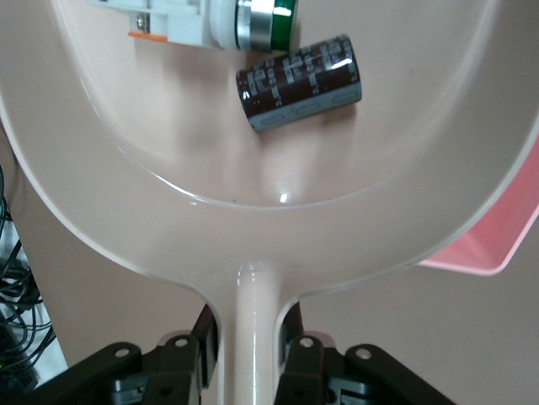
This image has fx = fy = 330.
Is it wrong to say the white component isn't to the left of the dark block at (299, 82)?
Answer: Yes
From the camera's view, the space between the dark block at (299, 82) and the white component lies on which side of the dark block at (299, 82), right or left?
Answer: Left
